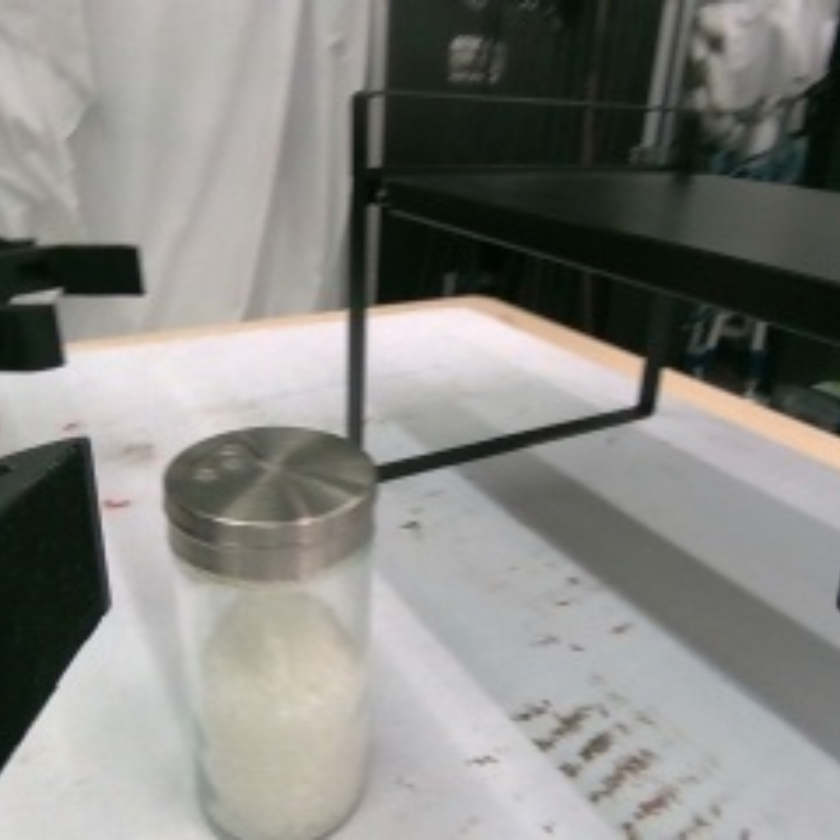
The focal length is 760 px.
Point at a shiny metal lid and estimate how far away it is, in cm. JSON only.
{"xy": [271, 488], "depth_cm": 16.8}
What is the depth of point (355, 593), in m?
0.176
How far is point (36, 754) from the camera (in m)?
0.223
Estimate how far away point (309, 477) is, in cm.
17.4
